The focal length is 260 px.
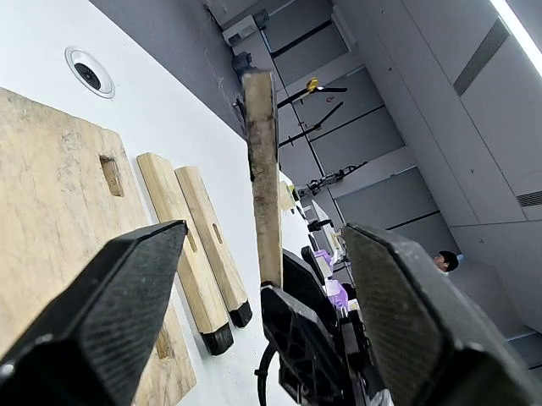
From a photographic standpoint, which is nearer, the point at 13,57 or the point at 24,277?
the point at 24,277

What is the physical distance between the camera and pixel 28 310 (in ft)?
0.426

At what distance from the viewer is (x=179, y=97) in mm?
474

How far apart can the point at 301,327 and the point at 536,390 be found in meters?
0.109

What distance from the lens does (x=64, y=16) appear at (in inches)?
10.68

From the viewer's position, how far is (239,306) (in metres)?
0.350

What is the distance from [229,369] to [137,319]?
28.9cm

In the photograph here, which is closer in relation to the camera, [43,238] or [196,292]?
[43,238]

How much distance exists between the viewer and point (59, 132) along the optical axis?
0.189 m

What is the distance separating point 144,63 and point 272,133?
0.411m

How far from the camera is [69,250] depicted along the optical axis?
0.162 m

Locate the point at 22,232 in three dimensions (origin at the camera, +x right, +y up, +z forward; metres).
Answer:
(-0.139, -0.008, 0.142)

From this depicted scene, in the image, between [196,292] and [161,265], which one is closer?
[161,265]

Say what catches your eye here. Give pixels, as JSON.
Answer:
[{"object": "leg", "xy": [260, 161]}]

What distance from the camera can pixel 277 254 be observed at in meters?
0.132

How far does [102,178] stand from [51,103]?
0.276ft

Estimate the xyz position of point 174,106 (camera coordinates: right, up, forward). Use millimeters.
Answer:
(-169, 191, 443)

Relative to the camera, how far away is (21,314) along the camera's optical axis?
12.7 centimetres
